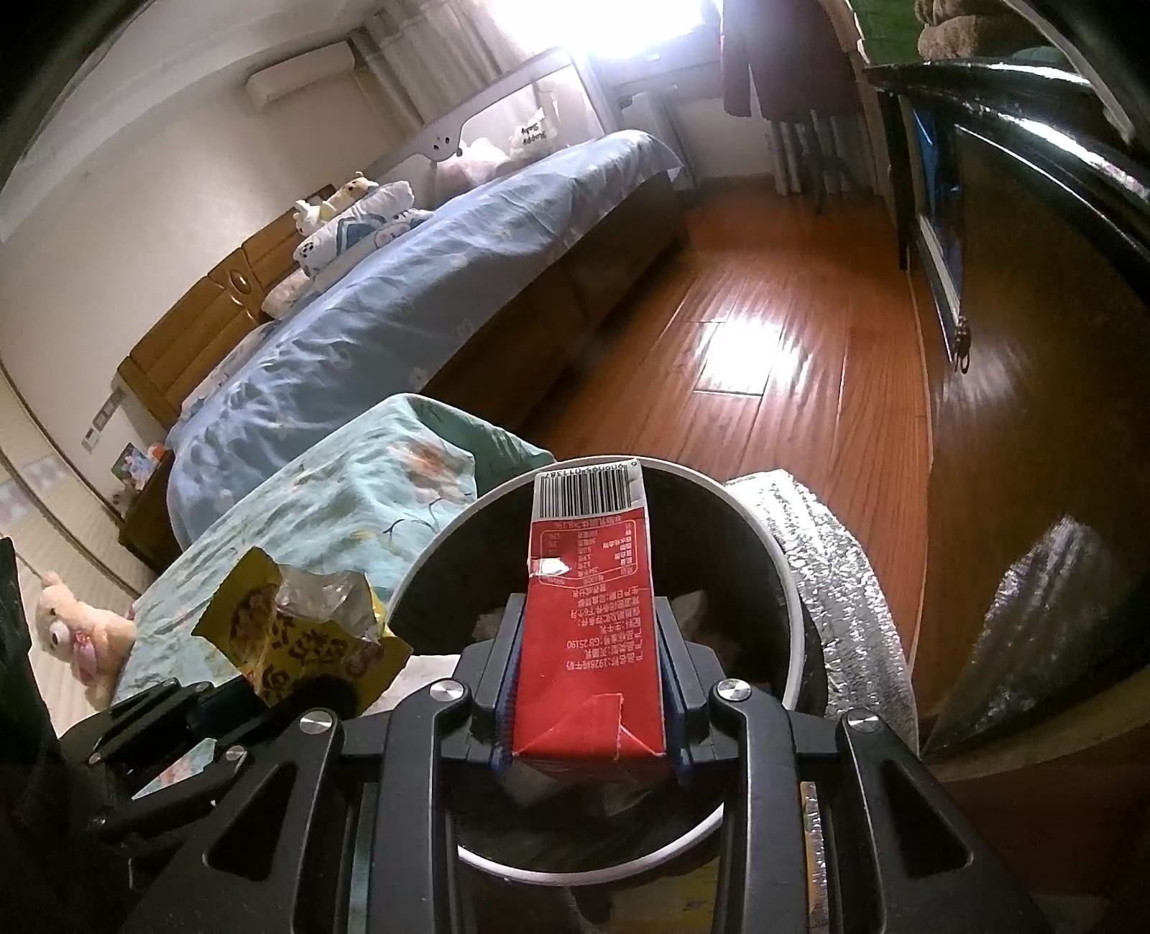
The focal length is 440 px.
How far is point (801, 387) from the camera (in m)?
0.837
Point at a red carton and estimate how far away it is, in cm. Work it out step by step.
Location: (590, 633)
Opposite edges: (524, 620), (654, 609)
Apparent span = √((654 - 524)² + (620 - 609)²) = 130 px
Actual span ≈ 3.0 cm
Depth = focal length · actual span / apparent span = 440 · 3.0 / 130 = 10.2 cm
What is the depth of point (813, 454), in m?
0.722
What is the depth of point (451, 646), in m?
0.238
